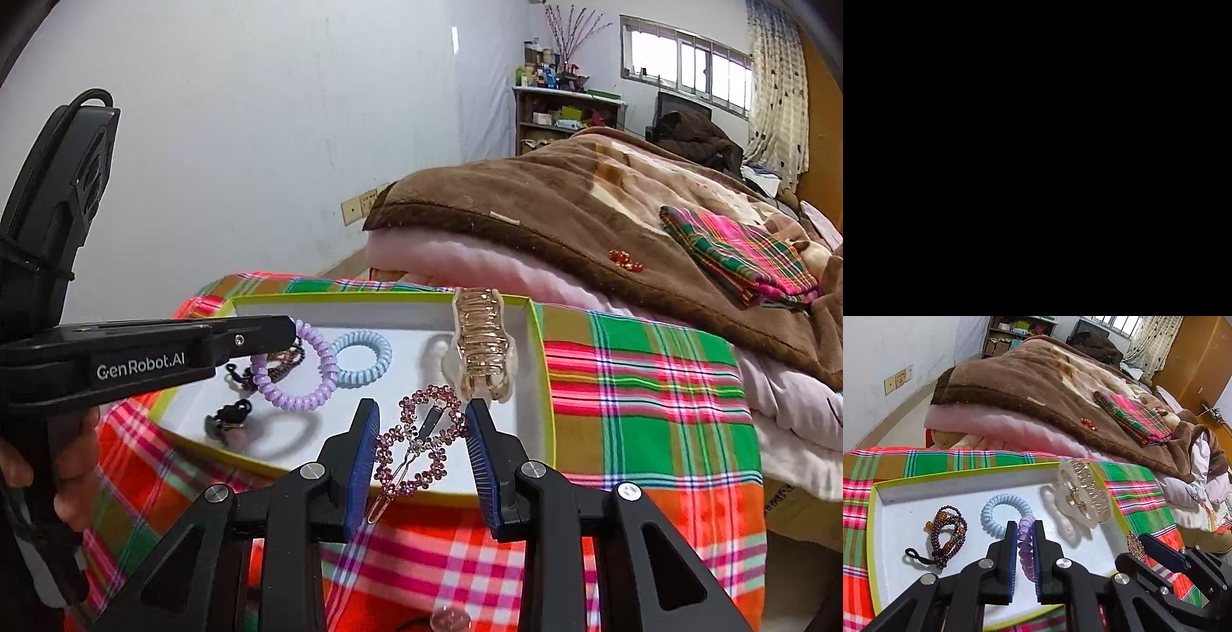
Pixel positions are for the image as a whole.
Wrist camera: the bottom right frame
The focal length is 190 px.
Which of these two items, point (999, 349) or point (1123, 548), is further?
point (999, 349)

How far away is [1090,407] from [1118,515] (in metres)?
0.426

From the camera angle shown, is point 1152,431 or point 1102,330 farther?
point 1102,330

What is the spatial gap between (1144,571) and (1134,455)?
0.405m

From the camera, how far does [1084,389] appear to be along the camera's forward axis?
69.1 cm

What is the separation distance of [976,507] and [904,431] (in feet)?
3.244

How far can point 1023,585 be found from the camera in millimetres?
161

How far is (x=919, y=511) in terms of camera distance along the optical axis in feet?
0.563

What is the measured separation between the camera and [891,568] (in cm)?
12.3

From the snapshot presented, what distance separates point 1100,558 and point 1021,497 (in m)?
0.125

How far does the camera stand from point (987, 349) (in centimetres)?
177.4

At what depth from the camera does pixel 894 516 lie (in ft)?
0.514

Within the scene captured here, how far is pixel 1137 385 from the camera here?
1.395 meters

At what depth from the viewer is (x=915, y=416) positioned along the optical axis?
963mm

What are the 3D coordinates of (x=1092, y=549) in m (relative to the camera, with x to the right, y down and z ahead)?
(0.068, 0.092, 0.213)

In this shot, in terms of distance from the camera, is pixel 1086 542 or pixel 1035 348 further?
pixel 1035 348

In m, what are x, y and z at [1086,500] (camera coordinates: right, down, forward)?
(0.054, 0.029, 0.201)
